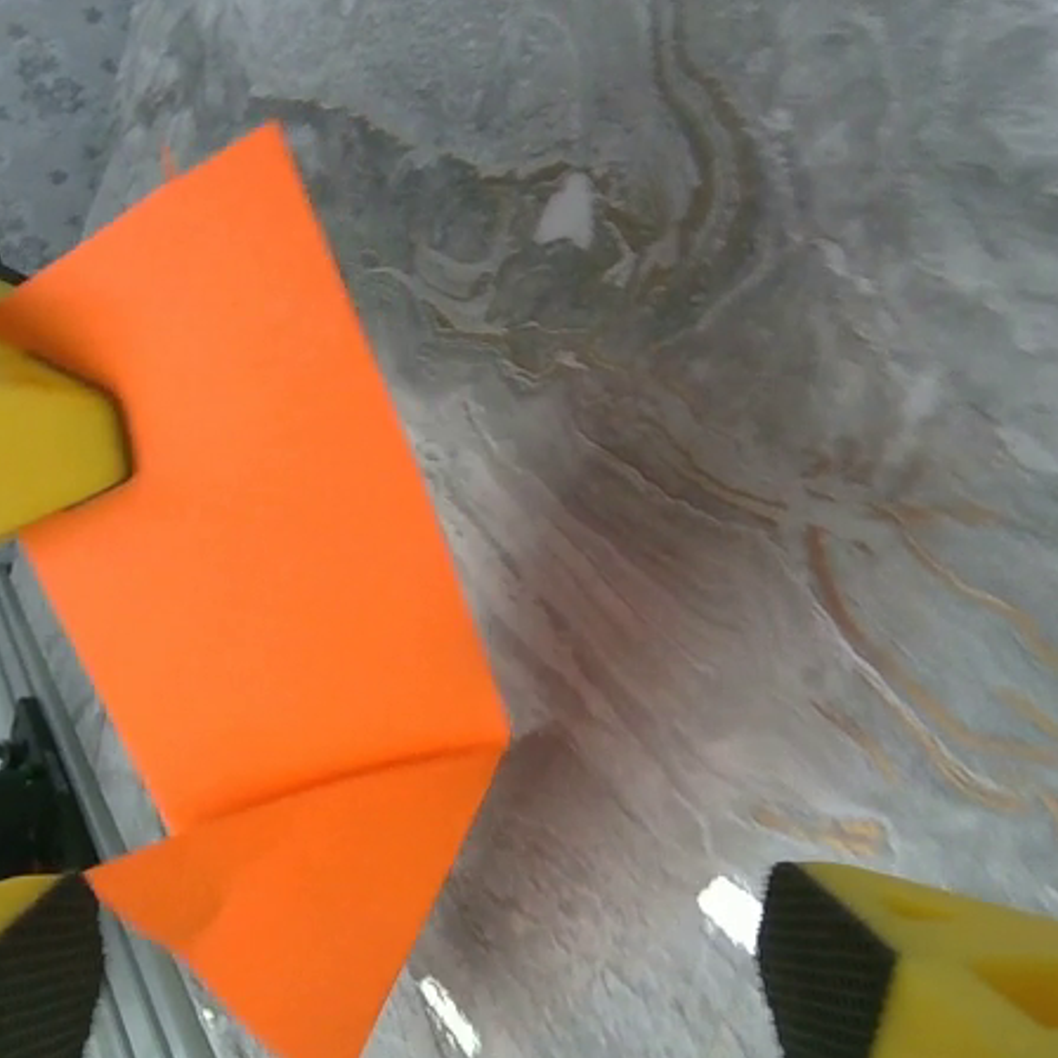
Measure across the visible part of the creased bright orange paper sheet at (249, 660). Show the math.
Physical span ≈ 15.2 cm
Opposite edges: (97, 234), (377, 1016)
Span in the image = √((377 − 97)² + (1016 − 234)²) = 831 px
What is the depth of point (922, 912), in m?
0.077
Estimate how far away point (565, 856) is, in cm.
19.7
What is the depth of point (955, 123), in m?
0.146
